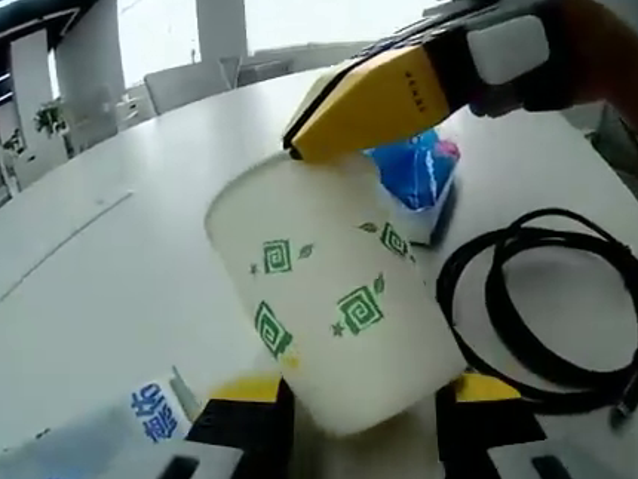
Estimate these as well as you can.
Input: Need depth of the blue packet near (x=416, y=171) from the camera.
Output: around 22.1 cm
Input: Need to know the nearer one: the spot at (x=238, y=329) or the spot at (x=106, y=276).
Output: the spot at (x=238, y=329)
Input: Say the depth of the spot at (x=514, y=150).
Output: around 32.9 cm
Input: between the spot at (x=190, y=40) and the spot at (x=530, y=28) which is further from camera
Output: the spot at (x=190, y=40)
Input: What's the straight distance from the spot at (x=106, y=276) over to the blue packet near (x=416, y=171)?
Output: around 26.0 cm
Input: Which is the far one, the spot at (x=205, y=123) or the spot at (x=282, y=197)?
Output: the spot at (x=205, y=123)
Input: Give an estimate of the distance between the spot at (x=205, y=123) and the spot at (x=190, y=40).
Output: around 301.9 cm
